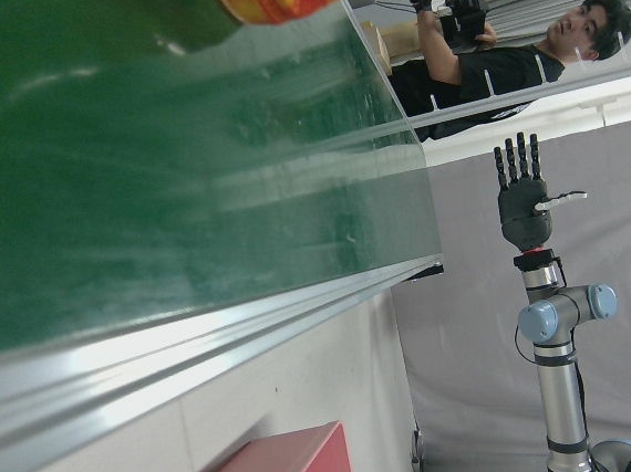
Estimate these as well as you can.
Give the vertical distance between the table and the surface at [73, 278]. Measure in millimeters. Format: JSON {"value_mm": 0}
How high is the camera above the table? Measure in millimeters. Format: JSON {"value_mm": 73}
